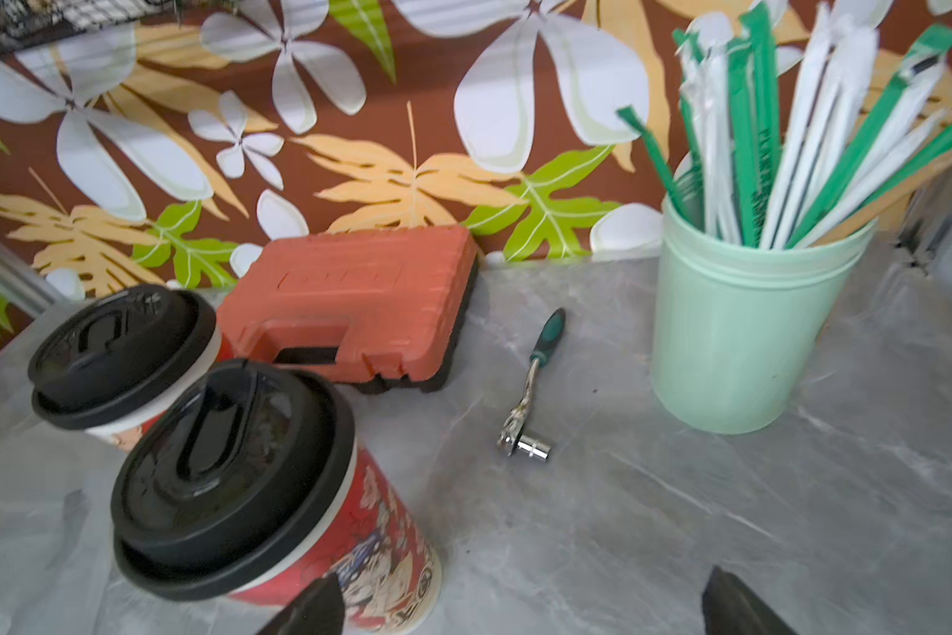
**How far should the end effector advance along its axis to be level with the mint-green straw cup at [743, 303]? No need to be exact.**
15 centimeters.

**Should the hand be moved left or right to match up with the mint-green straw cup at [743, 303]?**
Right.

